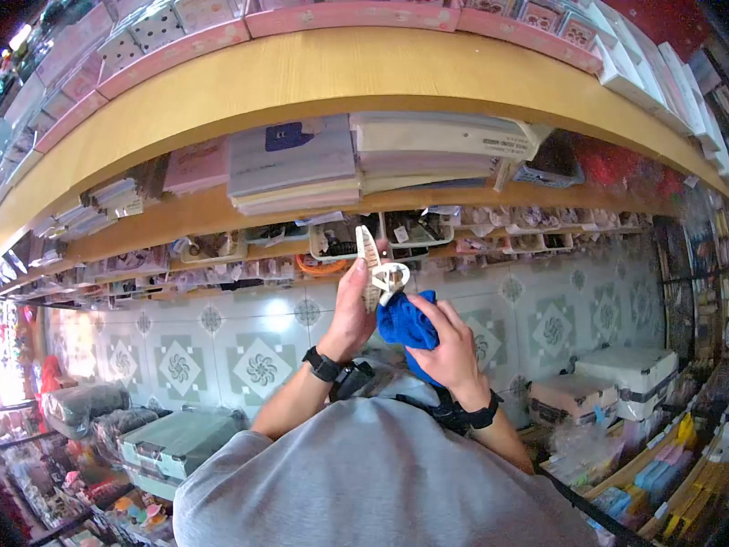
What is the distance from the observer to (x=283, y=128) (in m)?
0.392

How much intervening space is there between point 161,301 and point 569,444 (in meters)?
2.171

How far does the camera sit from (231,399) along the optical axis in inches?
51.73

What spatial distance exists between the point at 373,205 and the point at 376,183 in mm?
48

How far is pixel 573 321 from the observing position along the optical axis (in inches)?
53.03

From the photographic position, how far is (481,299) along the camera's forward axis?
147.5cm

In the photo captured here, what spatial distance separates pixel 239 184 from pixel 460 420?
50.6cm

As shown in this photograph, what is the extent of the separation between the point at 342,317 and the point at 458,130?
28.2 centimetres

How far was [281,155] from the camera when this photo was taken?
0.397 m

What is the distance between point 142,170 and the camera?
0.374 m

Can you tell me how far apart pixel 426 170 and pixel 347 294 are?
9.43 inches

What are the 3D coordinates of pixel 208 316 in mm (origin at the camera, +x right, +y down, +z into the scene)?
(-862, 229, 1369)

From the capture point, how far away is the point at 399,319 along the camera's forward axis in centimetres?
36.4

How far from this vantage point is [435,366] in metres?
0.359

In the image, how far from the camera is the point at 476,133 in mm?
291

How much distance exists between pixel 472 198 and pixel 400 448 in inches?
17.09

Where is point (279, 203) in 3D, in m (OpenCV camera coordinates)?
(-0.143, -0.117, 0.446)

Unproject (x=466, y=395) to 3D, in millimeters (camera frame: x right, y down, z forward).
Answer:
(143, 170, 348)
